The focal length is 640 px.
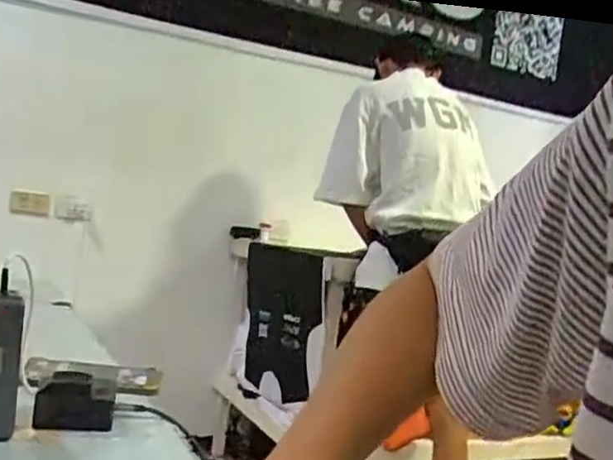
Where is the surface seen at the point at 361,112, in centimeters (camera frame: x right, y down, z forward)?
(13.2, -28.0, 154.1)

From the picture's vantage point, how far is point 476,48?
247.3 centimetres

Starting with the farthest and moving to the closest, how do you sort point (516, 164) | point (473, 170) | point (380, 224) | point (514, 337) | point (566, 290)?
point (516, 164) > point (473, 170) > point (380, 224) > point (514, 337) > point (566, 290)

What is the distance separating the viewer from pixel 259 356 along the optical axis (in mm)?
2022

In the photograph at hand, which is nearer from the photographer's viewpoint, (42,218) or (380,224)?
(380,224)

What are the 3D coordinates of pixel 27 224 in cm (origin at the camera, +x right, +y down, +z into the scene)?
(-92.9, -1.8, 208.1)

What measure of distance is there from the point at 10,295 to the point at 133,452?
18.3 cm

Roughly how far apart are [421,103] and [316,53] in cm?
43.7

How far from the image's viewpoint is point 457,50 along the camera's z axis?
2.43 meters

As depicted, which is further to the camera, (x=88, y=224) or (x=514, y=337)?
(x=88, y=224)

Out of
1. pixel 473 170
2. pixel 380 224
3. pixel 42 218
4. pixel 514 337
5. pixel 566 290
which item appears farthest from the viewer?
pixel 42 218

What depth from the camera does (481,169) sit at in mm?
1700

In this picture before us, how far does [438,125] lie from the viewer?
1.63 m

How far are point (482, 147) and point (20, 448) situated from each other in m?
1.43

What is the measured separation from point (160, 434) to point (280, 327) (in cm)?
142.8

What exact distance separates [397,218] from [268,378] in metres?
0.72

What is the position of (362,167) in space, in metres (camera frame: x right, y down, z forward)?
(0.143, -0.160, 1.649)

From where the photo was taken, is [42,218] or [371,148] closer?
[371,148]

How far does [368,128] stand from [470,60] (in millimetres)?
1065

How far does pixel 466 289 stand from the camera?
1.183 feet

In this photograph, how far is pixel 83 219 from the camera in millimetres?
2157

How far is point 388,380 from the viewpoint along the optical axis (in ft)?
1.26

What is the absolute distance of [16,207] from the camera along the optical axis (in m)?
1.99
